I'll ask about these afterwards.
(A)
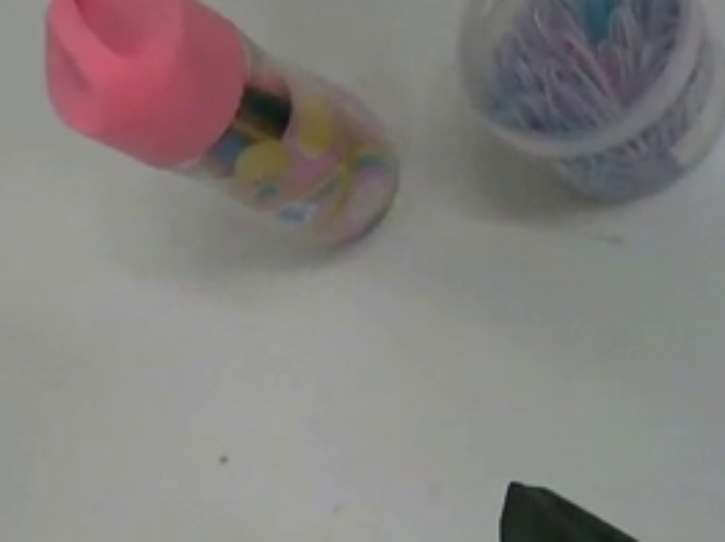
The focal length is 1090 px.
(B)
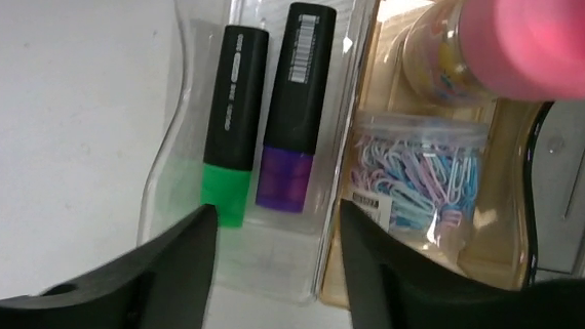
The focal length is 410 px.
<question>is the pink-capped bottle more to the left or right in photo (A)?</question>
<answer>left</answer>
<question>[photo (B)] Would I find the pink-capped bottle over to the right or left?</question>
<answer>right</answer>
